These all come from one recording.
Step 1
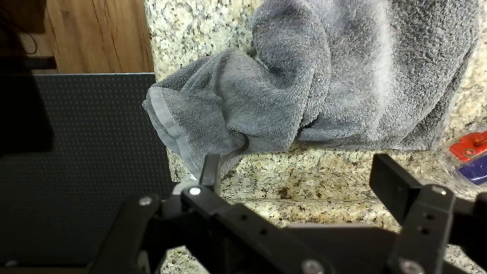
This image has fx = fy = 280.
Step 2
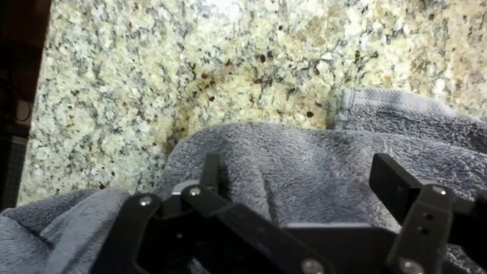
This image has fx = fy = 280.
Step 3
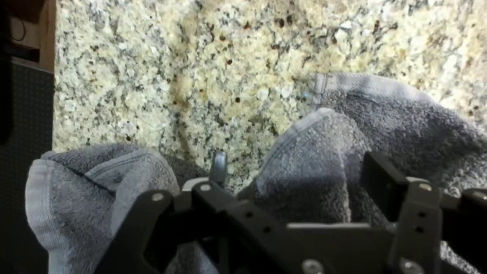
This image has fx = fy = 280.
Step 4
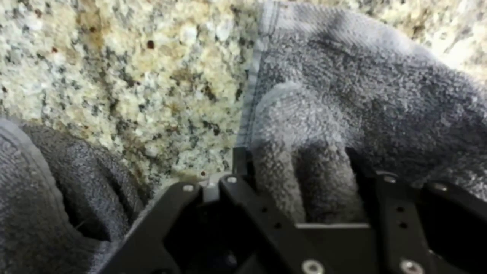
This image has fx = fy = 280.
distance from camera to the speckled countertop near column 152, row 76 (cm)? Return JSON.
{"result_cm": 17}

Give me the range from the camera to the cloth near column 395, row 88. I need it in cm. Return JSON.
{"result_cm": 14}

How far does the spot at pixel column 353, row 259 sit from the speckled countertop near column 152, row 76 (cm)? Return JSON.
{"result_cm": 14}

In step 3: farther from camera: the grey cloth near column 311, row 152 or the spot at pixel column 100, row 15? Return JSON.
{"result": "spot at pixel column 100, row 15"}

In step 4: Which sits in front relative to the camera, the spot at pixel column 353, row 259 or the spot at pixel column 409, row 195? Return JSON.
{"result": "spot at pixel column 353, row 259"}

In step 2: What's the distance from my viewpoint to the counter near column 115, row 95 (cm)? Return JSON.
{"result_cm": 24}

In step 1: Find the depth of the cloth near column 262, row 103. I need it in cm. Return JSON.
{"result_cm": 29}

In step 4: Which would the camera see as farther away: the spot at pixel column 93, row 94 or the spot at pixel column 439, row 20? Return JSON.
{"result": "spot at pixel column 93, row 94"}

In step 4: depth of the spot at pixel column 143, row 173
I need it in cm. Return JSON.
{"result_cm": 20}

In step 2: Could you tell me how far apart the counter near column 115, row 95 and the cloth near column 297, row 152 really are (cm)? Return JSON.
{"result_cm": 16}

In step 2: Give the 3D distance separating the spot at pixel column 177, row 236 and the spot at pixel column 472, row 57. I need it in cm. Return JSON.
{"result_cm": 24}

